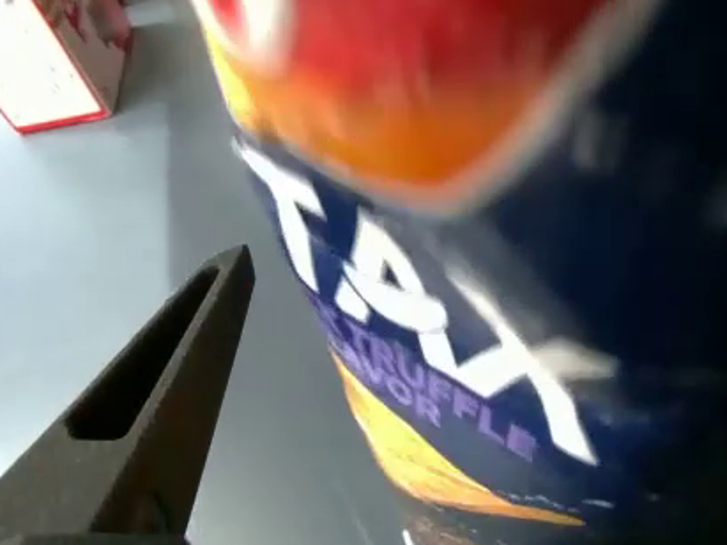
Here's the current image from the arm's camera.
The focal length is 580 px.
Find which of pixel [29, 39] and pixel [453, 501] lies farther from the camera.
Pixel [29, 39]
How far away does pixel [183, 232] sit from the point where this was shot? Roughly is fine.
Approx. 26 centimetres
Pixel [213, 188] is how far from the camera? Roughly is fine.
Approx. 27 centimetres
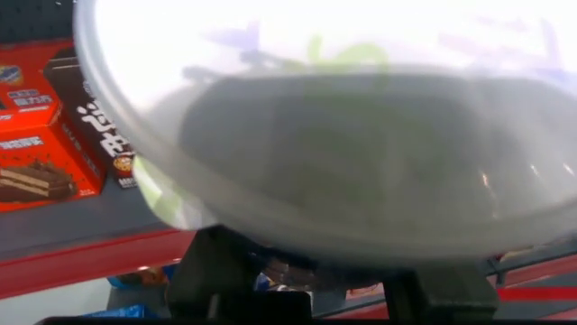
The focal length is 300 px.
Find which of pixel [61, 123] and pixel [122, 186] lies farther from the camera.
Pixel [122, 186]
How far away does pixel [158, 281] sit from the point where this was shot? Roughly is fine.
Approx. 57 centimetres
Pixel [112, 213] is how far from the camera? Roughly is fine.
Approx. 29 centimetres
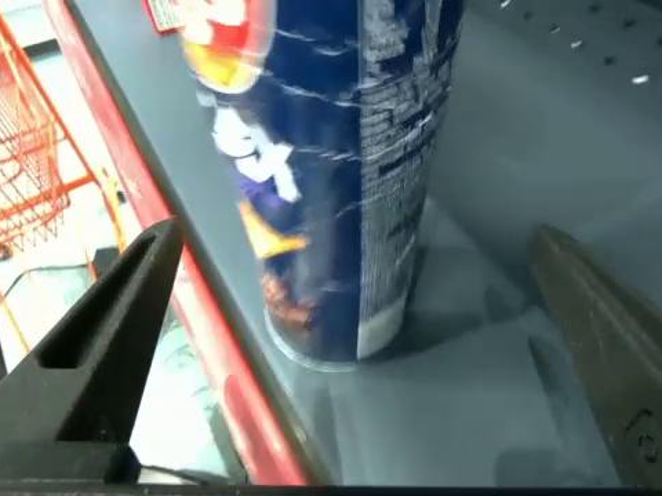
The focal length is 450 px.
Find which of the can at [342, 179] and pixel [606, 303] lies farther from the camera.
The can at [342, 179]
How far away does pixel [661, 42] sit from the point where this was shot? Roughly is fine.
Approx. 27 centimetres
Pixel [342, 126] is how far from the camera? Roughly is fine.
Approx. 10 centimetres
